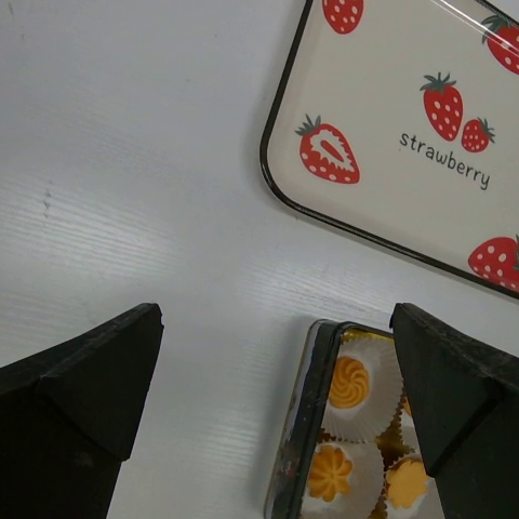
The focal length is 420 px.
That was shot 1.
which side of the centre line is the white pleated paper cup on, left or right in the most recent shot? Right
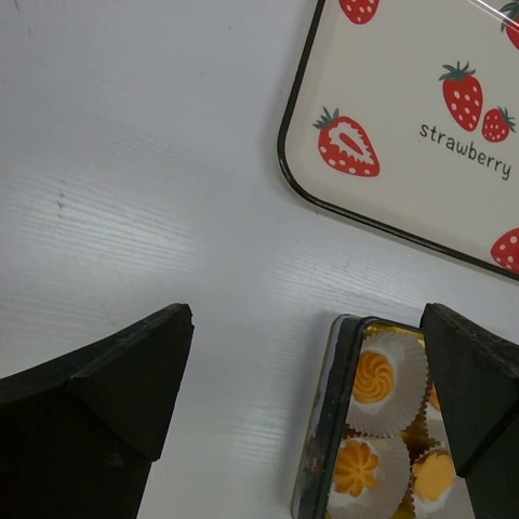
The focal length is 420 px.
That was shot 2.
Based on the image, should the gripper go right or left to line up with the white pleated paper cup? Right
